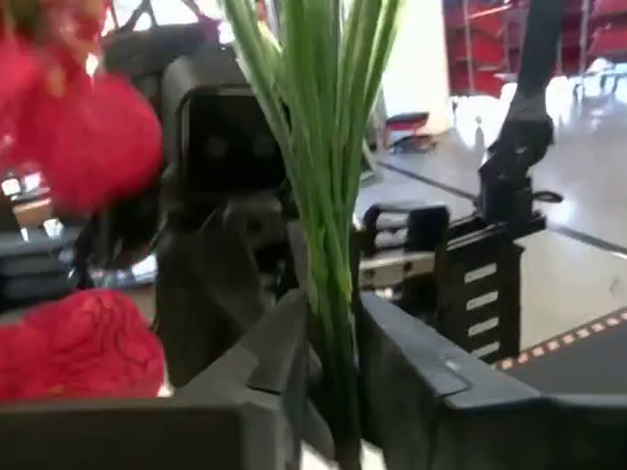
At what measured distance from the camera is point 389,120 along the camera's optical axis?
4.20 meters

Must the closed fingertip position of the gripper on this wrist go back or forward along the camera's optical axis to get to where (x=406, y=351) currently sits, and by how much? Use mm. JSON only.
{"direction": "back", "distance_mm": 38}

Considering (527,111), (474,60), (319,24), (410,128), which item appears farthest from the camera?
(410,128)

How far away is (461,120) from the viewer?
3.96 meters

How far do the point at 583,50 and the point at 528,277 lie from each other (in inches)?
87.42

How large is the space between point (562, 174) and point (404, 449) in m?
3.22

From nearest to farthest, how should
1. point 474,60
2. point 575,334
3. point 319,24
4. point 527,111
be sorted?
point 319,24 → point 527,111 → point 575,334 → point 474,60

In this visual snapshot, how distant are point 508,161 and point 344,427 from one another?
1.645ft

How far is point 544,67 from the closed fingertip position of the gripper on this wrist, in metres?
0.50

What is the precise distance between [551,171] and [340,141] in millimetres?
3246

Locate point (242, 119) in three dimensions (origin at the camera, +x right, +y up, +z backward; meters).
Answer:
(-0.028, 0.045, -0.163)

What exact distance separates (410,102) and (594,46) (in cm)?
148.6

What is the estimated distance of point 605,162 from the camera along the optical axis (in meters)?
2.85

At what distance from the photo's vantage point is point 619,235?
2.01 m

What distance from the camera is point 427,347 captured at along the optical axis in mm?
74

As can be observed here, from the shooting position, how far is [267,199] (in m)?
0.17

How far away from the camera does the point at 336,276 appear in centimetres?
9.8

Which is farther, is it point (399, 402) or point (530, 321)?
point (530, 321)

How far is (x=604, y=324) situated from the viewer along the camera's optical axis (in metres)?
1.52

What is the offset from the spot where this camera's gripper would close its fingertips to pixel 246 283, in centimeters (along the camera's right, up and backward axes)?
(-2.7, 0.4, -3.2)

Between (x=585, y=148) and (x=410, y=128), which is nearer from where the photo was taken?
(x=585, y=148)

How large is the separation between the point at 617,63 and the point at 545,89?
11.305ft

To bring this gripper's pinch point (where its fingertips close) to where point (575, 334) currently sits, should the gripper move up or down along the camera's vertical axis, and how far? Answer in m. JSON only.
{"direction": "down", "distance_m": 0.328}

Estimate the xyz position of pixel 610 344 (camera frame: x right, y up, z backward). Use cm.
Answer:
(98.8, -36.4, -144.3)

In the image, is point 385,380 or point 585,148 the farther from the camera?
point 585,148

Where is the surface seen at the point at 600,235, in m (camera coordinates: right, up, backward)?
(1.344, -0.003, -2.040)

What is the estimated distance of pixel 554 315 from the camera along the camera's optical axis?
161.0cm
